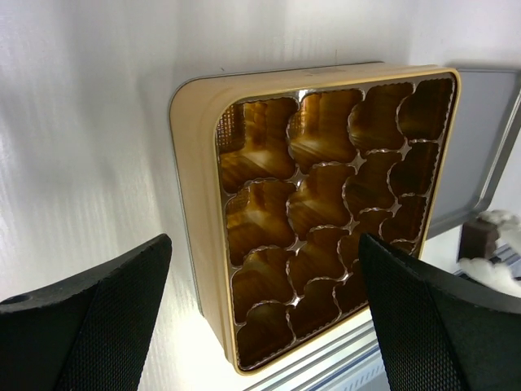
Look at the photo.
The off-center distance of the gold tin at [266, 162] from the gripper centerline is 0.003 m right.
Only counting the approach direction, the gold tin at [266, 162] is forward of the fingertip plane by 0.056 m.
